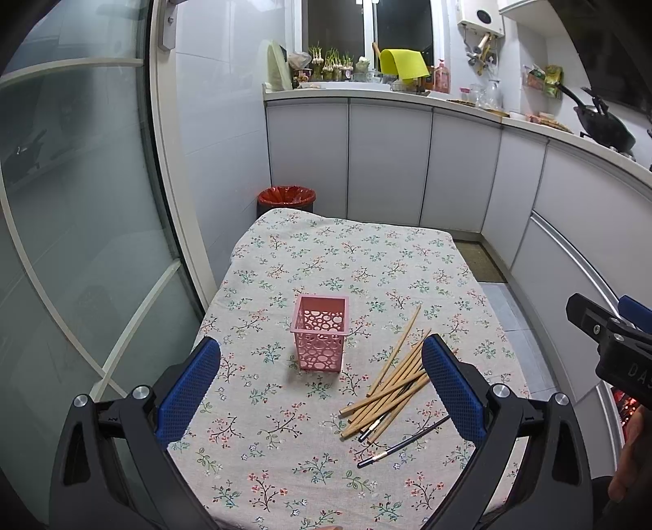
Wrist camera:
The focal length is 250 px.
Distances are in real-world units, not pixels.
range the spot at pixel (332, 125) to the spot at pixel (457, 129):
0.618m
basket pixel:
(321, 332)
